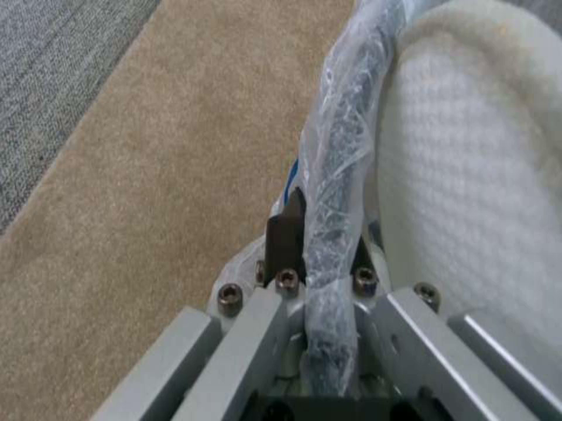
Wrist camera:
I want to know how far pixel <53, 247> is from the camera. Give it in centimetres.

Roughly 29.9 centimetres.

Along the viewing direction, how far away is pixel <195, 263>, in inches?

Roughly 12.7 inches.

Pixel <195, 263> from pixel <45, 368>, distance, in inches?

Roughly 6.0 inches.

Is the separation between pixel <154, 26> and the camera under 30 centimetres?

No.

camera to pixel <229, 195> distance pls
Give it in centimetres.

Roughly 36.2 centimetres.

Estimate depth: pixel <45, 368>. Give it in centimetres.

Roughly 25.9 centimetres.

